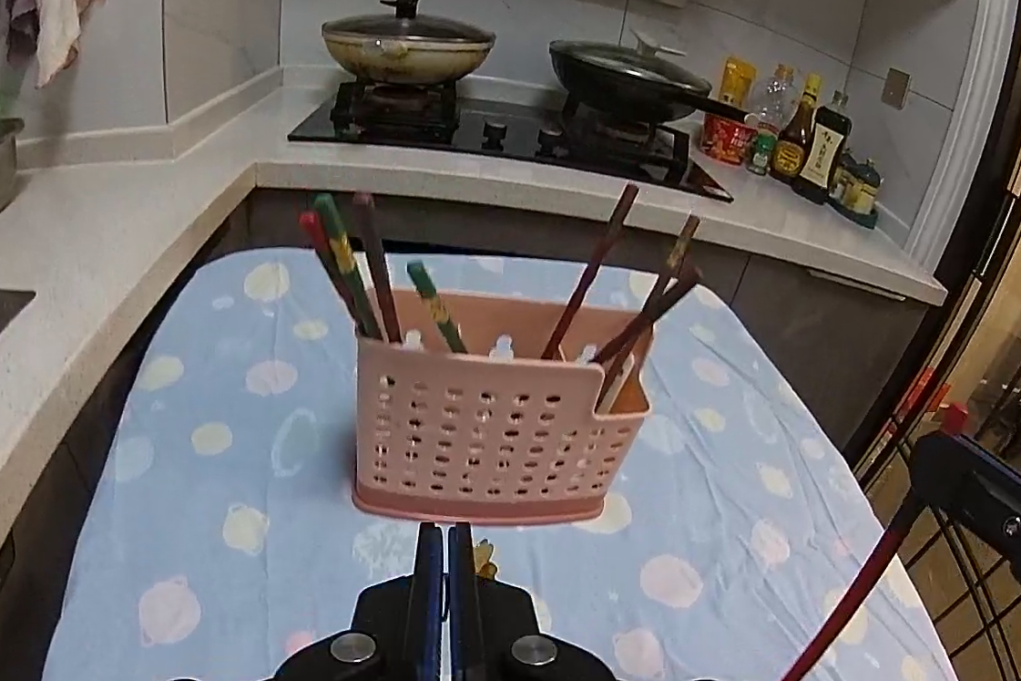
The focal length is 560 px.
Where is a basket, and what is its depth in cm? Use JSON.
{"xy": [461, 438], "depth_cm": 33.3}
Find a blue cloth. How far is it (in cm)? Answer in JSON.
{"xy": [228, 546], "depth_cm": 34.2}
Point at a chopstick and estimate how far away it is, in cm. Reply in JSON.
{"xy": [364, 204], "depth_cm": 21.5}
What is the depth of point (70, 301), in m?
0.432
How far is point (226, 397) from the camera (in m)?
0.445
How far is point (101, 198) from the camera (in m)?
0.612
